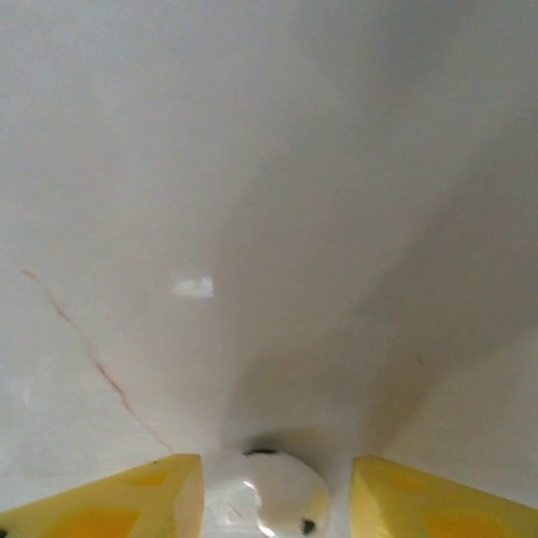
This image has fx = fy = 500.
- left/right distance from the fingertips to the white stemmed earbud at (293, 497)
(in millimeters)
- Right: 3 mm.
- How far off is the white stemmed earbud at (293, 497) from whoever took this picture? (in millimeters)
- 89 mm.
